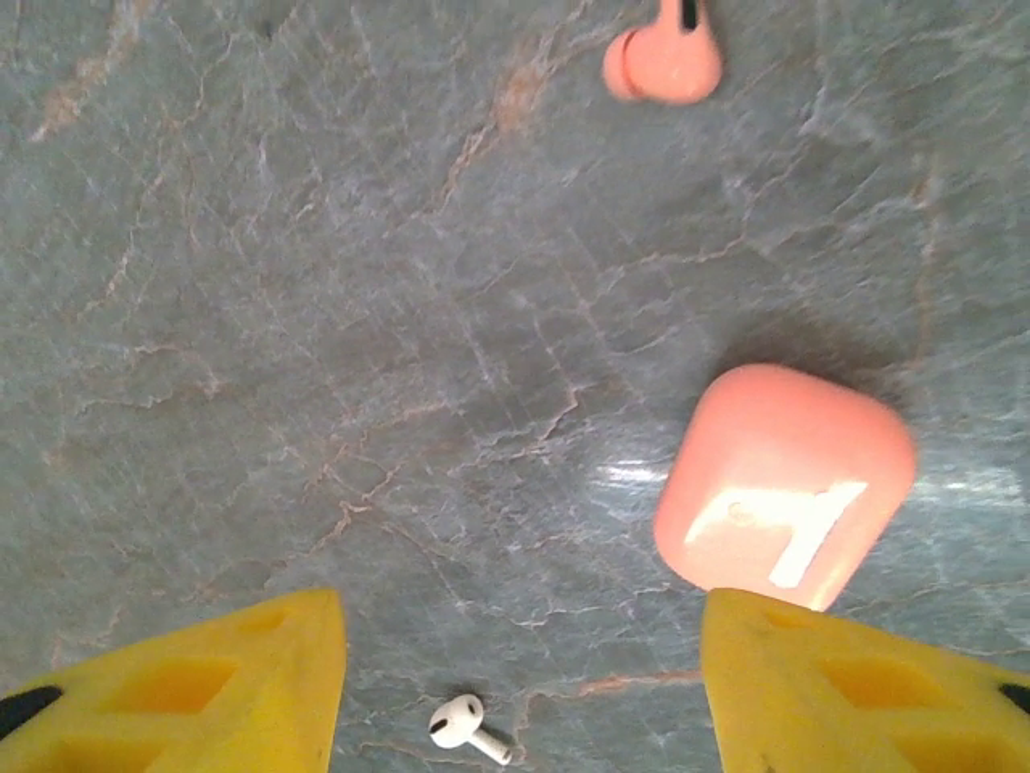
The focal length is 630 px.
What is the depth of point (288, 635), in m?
0.07
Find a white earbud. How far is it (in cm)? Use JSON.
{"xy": [456, 723], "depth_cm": 23.5}
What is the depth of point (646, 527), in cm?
17.4
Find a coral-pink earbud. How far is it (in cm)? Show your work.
Position in the image: (667, 60)
Endpoints: (607, 52), (718, 52)
Apparent span = 718 − 607 = 111 px
Real span ≈ 2.1 cm
Depth = focal length × real span / apparent span = 630 × 2.1 / 111 = 11.9 cm
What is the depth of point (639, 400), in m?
0.16
